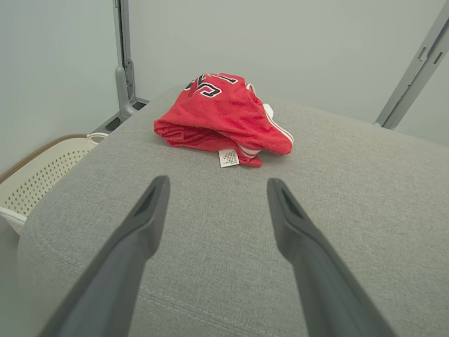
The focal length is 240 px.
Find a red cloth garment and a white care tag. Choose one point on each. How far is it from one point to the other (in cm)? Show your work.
Red cloth garment: pixel (217, 120), depth ≈ 32.4 cm
White care tag: pixel (227, 154), depth ≈ 35.0 cm
Gap in the image plane ≈ 4.6 cm
Depth gap = 35.0 - 32.4 = 2.6 cm
Straight-line distance = sqrt(gap in the image plane^2 + depth gap^2) = sqrt(4.6^2 + 2.6^2) = 5.3 cm
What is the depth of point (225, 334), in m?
0.23
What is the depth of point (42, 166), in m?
0.63
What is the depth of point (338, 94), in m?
0.86
